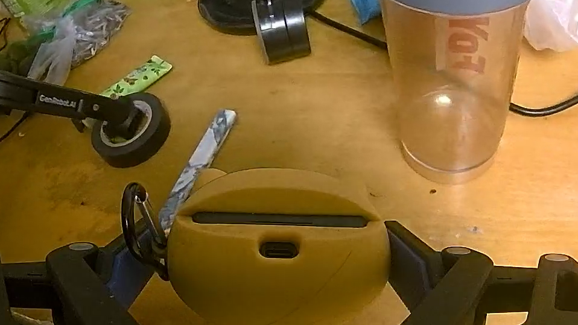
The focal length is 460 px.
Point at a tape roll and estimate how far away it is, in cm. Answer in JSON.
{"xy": [280, 26], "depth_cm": 36.8}
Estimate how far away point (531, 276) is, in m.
0.080
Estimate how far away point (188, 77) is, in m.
0.429
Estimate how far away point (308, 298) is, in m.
0.103
